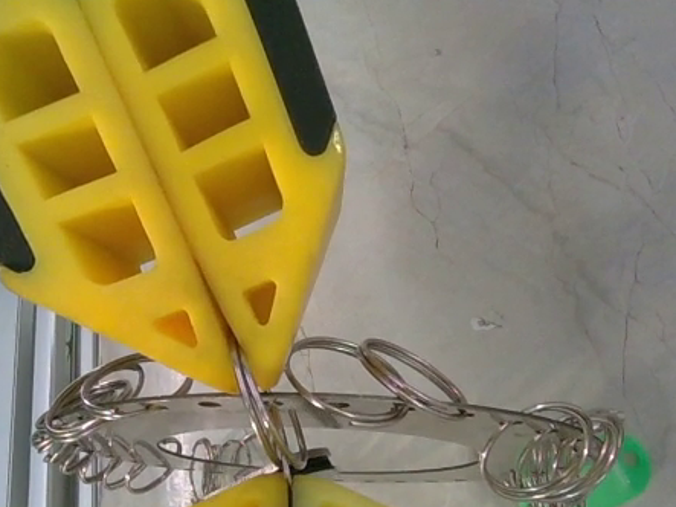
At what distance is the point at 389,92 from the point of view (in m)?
0.292

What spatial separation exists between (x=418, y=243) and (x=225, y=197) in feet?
0.580

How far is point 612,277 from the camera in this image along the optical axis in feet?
0.794

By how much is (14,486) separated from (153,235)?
0.214 metres

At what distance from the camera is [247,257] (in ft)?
0.275

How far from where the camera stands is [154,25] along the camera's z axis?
0.081m

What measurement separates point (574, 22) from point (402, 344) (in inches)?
6.87

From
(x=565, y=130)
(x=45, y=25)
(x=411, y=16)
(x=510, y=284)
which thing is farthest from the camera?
(x=411, y=16)

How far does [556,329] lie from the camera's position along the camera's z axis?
23.6 cm

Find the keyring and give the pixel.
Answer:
[397, 428]

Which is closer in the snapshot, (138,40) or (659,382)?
(138,40)

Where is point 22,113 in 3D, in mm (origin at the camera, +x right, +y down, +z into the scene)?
(-43, -19, 79)

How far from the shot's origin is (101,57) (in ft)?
0.251

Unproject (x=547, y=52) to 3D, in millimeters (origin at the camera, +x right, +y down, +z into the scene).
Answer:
(95, -92, 289)

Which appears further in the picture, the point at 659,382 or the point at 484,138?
the point at 484,138

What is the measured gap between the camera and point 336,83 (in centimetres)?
29.8

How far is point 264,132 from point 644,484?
0.194m

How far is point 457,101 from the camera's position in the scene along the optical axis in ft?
0.933
